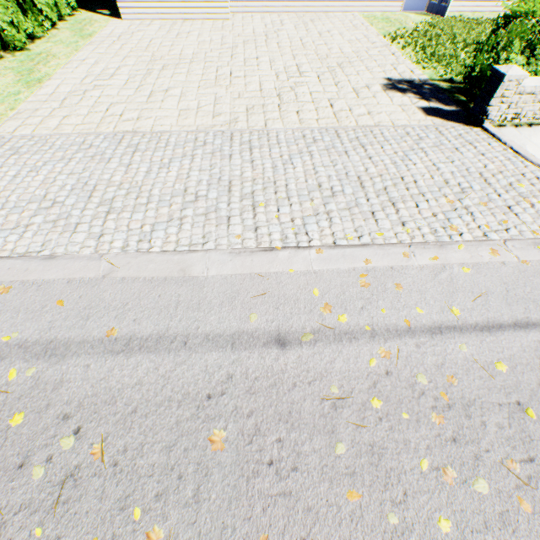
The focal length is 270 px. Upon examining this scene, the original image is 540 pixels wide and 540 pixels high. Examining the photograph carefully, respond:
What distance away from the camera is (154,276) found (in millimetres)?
3318

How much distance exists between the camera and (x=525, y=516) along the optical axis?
2.05 metres

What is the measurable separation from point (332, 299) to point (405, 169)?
303 centimetres

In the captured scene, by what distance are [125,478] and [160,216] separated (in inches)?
119

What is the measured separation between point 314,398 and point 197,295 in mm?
1677

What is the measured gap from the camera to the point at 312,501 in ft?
6.86

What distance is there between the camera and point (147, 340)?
9.30 ft

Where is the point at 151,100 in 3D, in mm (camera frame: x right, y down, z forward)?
(-2768, -3950, 6305)

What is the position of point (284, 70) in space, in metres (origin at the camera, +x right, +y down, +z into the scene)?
(0.41, -5.58, 7.55)

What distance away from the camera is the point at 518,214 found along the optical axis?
4027 millimetres

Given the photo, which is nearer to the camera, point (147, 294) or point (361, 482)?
point (361, 482)

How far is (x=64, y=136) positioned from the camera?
209 inches

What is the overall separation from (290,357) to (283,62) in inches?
344

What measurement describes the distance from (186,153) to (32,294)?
3233 millimetres

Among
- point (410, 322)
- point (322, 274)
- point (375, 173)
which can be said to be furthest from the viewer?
point (375, 173)

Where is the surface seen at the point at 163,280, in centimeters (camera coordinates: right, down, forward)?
(-130, 13, 328)

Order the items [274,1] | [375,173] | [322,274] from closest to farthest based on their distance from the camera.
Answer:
[322,274] < [375,173] < [274,1]

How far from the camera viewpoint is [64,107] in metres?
6.05

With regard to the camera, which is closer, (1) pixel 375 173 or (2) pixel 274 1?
(1) pixel 375 173

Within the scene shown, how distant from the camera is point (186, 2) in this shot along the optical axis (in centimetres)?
1021

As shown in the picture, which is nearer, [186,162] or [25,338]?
[25,338]

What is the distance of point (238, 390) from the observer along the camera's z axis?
2.56m

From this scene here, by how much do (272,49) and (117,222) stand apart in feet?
27.2
